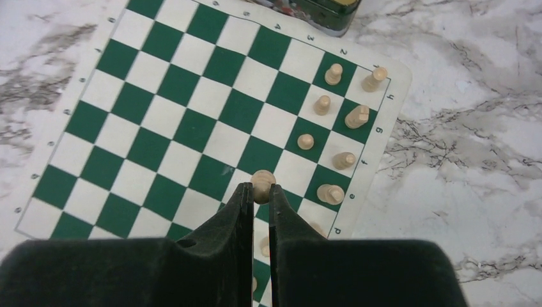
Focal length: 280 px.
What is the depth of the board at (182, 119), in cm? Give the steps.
Real size ≈ 35.9 cm
Endpoints: (52, 118), (394, 121)
Apparent size = √((394 − 52)² + (121 − 118)²) = 342 px
Depth = focal length × real size / apparent size = 280 × 35.9 / 342 = 29.4 cm
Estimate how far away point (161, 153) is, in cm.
28.5
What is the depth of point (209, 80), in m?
0.29
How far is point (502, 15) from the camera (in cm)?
29.3
